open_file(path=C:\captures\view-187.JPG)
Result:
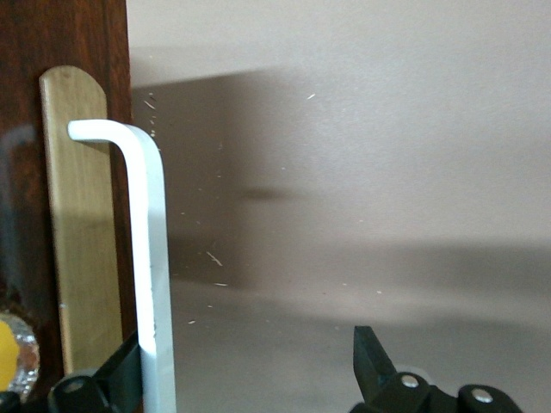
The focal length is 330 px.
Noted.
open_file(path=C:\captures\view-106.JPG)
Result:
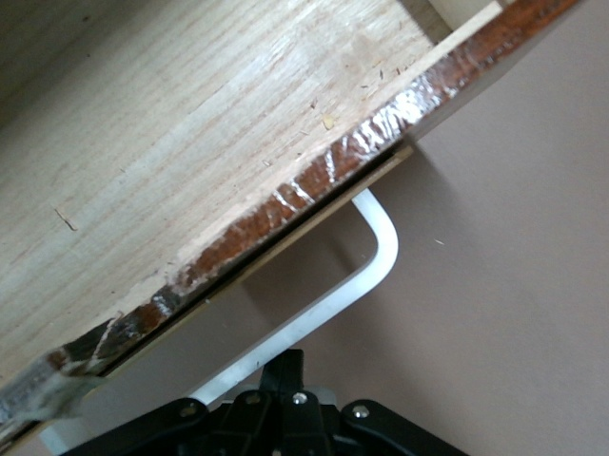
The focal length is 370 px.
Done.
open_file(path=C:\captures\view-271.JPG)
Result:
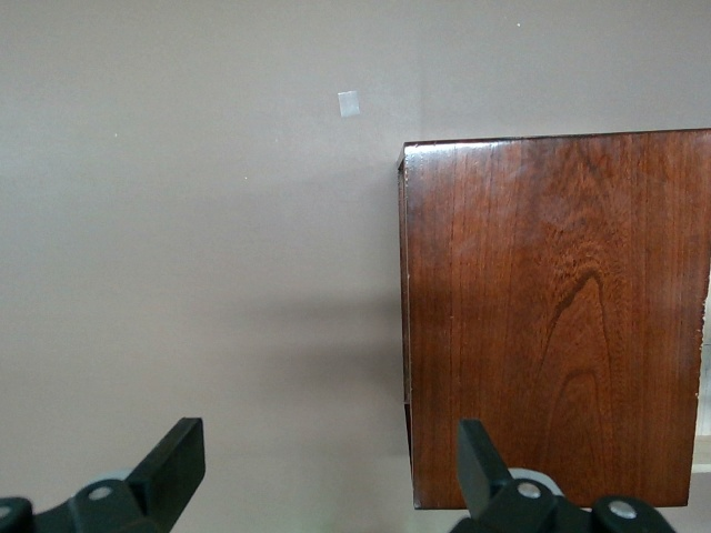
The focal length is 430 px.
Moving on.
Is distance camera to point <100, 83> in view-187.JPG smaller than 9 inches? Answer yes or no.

yes

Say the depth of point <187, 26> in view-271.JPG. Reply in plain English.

The camera's distance to point <187, 26> in view-271.JPG comes out to 21.5 inches.

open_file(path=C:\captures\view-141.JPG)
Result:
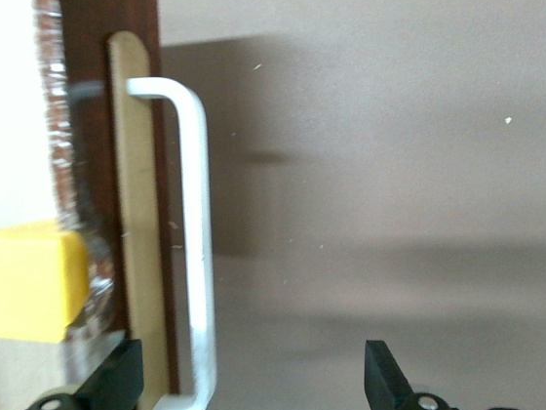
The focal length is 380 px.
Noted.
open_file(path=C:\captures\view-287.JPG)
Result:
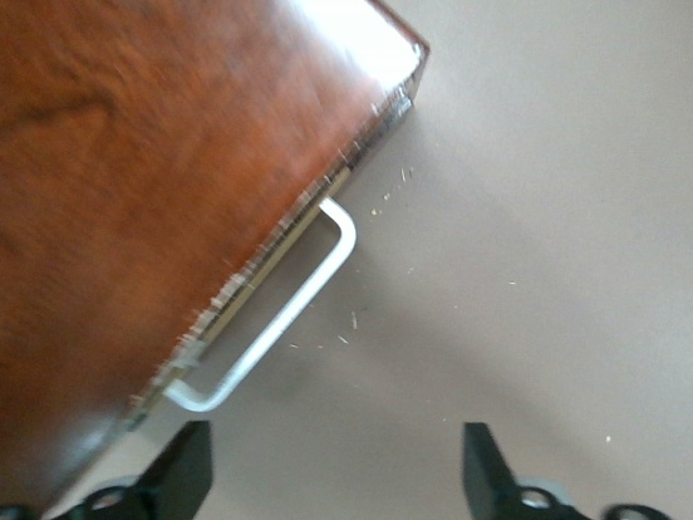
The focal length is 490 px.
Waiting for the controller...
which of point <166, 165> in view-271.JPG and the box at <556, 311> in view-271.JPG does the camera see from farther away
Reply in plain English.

For point <166, 165> in view-271.JPG versus the box at <556, 311> in view-271.JPG, the deeper object is point <166, 165> in view-271.JPG.

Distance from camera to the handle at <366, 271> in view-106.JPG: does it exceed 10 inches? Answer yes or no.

no

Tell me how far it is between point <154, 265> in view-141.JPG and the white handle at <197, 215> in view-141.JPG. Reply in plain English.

Taking depth into account, point <154, 265> in view-141.JPG and the white handle at <197, 215> in view-141.JPG are 1.4 inches apart.

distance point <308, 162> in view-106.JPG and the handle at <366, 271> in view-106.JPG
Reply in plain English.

distance from point <308, 162> in view-106.JPG to the handle at <366, 271> in view-106.JPG is roughly 2.4 inches

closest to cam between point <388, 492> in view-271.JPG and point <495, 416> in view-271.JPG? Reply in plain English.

Weighing point <388, 492> in view-271.JPG against point <495, 416> in view-271.JPG for camera distance, the nearer is point <495, 416> in view-271.JPG.

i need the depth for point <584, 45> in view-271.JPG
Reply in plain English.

From where the picture was taken, point <584, 45> in view-271.JPG is about 20.9 inches away.

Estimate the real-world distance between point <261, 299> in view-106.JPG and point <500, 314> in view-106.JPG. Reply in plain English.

A string stretched from point <261, 299> in view-106.JPG to point <500, 314> in view-106.JPG would measure 6.9 inches.

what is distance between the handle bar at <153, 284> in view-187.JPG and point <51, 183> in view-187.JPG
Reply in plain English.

Straight-line distance, the handle bar at <153, 284> in view-187.JPG to point <51, 183> in view-187.JPG: 2.3 inches.

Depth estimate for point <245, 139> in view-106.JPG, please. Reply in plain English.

The estimated depth of point <245, 139> in view-106.JPG from the camera is 7.6 inches.

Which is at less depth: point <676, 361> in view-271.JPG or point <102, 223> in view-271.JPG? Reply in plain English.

Looking at point <676, 361> in view-271.JPG and point <102, 223> in view-271.JPG, the camera sits closer to point <676, 361> in view-271.JPG.

